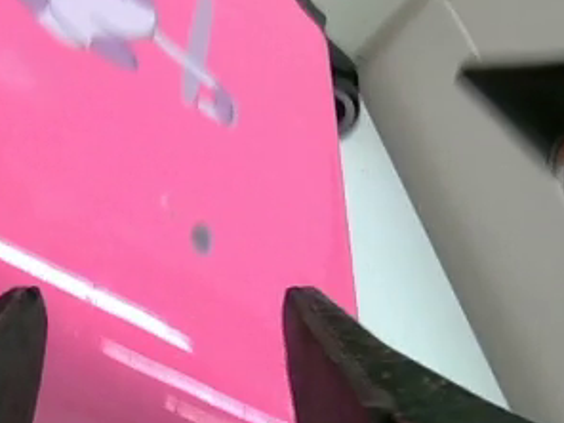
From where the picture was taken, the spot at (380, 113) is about 103 cm away.
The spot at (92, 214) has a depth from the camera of 22 cm.
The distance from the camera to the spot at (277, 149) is 32 cm.
